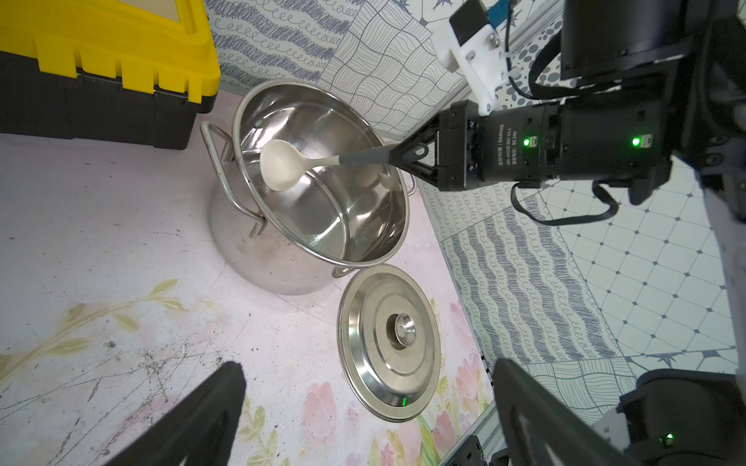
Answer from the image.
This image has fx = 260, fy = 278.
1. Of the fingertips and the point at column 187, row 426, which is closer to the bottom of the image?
The point at column 187, row 426 is closer to the bottom edge than the fingertips.
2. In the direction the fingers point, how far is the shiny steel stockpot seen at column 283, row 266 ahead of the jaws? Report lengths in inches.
7.8 inches in the pointing direction.
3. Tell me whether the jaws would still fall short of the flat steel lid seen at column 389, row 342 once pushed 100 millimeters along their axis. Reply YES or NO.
YES
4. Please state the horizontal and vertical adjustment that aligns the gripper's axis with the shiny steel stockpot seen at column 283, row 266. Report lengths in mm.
The alignment correction needed for the shiny steel stockpot seen at column 283, row 266 in the gripper frame is 101 millimeters to the left and 94 millimeters down.
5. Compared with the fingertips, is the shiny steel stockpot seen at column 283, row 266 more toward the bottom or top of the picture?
The shiny steel stockpot seen at column 283, row 266 is closer to the top edge than the fingertips.
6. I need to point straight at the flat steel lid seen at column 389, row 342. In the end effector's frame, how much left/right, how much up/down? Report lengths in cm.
Aligning the claw with the flat steel lid seen at column 389, row 342 in the tool frame takes 4.0 centimeters to the right and 30.9 centimeters down.
